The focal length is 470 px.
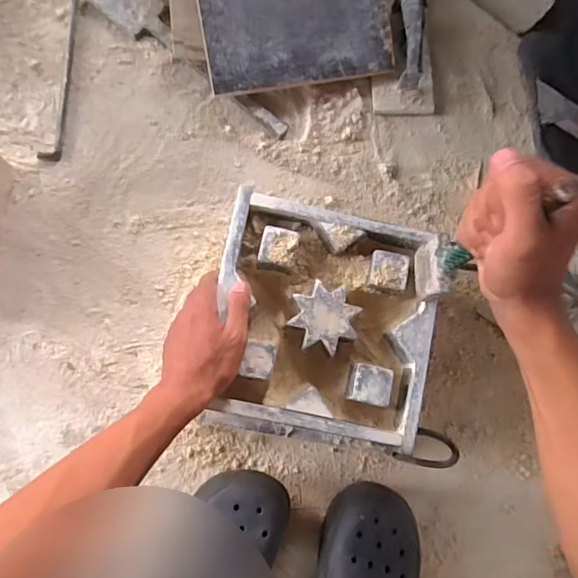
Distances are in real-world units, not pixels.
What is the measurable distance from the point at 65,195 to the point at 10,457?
33.1 centimetres

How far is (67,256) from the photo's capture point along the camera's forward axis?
599 millimetres

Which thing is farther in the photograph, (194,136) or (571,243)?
(194,136)

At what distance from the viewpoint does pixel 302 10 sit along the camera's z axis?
64.4 centimetres

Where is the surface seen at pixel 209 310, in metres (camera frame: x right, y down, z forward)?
(-0.076, 0.023, 0.448)

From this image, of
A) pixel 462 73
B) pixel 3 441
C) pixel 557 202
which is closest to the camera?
pixel 557 202

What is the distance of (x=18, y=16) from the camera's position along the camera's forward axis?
0.667 meters

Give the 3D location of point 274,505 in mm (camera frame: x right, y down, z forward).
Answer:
(-17, 244, 509)

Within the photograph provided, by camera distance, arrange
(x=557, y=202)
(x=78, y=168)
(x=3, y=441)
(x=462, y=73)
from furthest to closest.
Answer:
(x=462, y=73) > (x=78, y=168) > (x=3, y=441) > (x=557, y=202)

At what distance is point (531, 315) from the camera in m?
0.309

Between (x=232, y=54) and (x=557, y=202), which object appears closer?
(x=557, y=202)

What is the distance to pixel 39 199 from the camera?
615mm

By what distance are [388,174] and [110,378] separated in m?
0.455

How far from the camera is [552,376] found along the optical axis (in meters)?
0.312

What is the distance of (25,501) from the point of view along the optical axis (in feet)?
0.915

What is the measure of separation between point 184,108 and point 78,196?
18.4cm

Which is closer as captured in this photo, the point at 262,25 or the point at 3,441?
the point at 3,441

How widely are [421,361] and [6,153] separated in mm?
577

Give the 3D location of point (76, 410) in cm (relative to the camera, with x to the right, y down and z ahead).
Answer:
(-26.0, 15.1, 56.4)

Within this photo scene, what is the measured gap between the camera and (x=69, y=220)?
24.06 inches

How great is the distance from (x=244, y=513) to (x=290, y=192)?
0.408 m

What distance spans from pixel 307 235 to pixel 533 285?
0.882 feet

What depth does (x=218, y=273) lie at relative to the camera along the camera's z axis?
1.598ft
